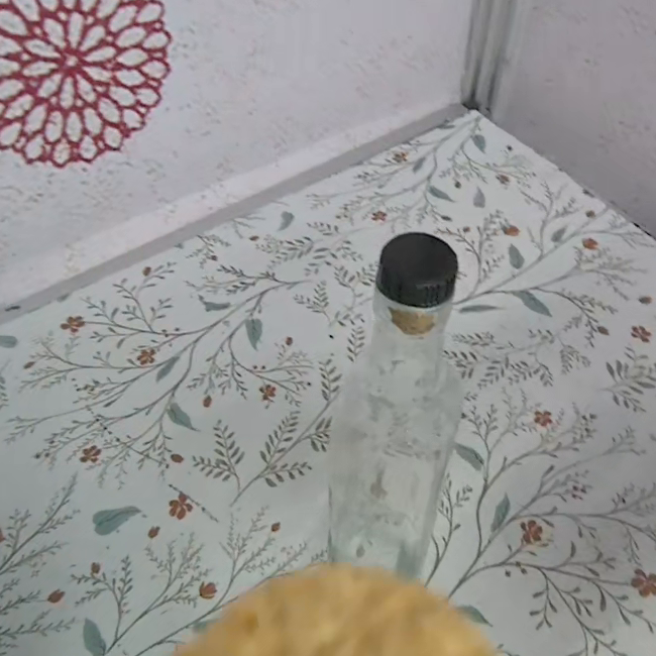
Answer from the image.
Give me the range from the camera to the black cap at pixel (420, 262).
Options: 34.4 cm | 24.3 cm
24.3 cm
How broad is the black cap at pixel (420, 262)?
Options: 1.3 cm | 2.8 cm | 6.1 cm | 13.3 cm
2.8 cm
